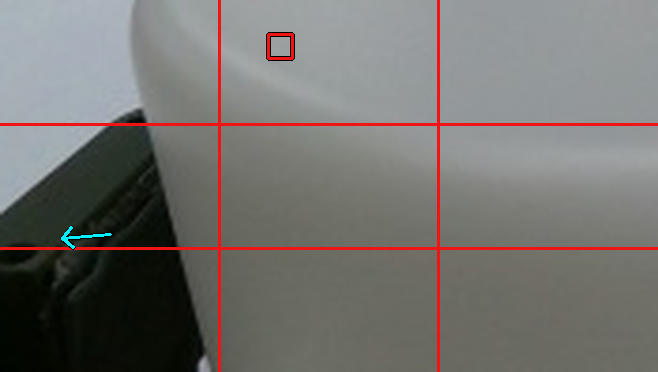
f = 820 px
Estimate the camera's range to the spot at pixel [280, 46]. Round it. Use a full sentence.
From where the picture was taken, the spot at pixel [280, 46] is about 6 centimetres away.
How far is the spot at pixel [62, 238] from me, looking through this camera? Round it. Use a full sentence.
The spot at pixel [62, 238] sits 8 centimetres from the camera.
